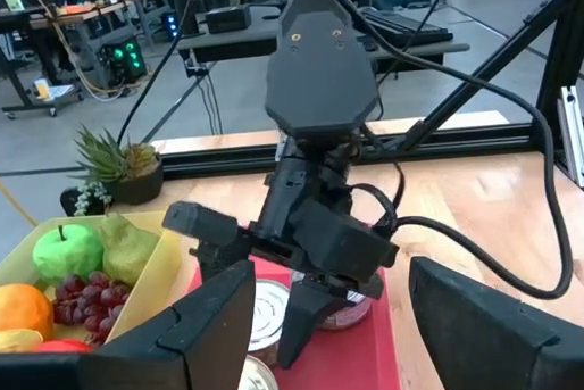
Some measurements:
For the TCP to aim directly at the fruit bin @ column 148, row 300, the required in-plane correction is 16 cm left and 17 cm down.
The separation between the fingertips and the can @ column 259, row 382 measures 18 cm.
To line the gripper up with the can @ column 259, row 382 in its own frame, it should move 4 cm left and 14 cm down.
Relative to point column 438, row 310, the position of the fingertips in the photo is higher.
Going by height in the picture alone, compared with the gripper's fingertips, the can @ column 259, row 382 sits lower.
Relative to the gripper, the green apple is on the left.
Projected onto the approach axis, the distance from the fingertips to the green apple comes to 28 cm.
